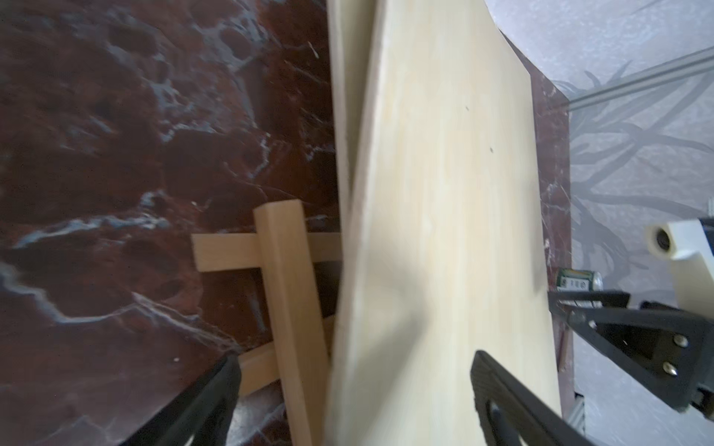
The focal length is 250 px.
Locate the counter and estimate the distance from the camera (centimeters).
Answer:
(115, 155), 13.0 centimeters

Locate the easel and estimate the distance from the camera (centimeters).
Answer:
(287, 310), 13.5 centimeters

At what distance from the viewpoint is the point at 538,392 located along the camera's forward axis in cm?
24.7

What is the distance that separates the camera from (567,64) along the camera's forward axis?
537 mm

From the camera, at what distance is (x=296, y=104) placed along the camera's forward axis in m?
0.191

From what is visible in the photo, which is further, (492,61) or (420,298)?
(492,61)

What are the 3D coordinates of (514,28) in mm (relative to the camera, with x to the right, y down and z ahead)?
(274, -313, 432)

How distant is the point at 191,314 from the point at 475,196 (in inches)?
7.52

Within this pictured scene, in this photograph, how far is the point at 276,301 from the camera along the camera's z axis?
0.454 ft

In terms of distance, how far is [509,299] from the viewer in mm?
203

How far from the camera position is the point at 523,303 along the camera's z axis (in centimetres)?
22.9

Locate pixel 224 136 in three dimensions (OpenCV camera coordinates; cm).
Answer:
(-8.4, -5.1, 16.1)

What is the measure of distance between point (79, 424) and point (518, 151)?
1.206ft

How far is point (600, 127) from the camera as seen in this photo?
640mm

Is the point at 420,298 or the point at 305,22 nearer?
the point at 420,298

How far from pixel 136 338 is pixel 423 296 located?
0.152 meters

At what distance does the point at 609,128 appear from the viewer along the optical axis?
2.060 ft

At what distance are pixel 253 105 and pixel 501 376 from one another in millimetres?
191

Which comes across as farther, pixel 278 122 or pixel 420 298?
pixel 278 122
